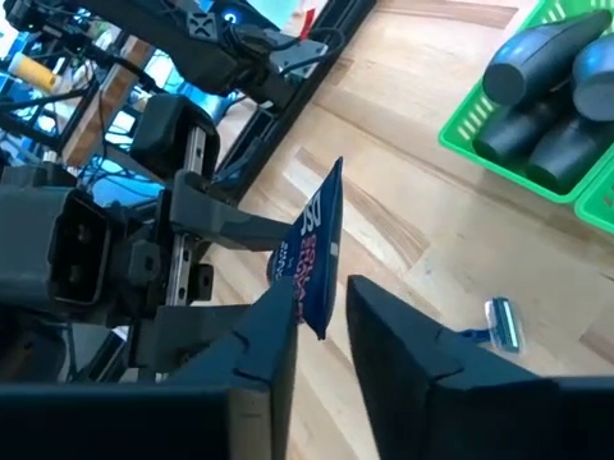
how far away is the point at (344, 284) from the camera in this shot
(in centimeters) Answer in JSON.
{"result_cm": 41.2}
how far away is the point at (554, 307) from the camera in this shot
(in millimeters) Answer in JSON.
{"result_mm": 286}
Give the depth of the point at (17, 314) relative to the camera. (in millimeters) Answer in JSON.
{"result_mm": 206}
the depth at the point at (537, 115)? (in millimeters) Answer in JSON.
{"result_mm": 299}
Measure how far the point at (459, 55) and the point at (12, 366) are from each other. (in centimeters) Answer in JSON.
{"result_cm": 44.1}
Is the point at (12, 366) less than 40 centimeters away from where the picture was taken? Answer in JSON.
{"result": true}
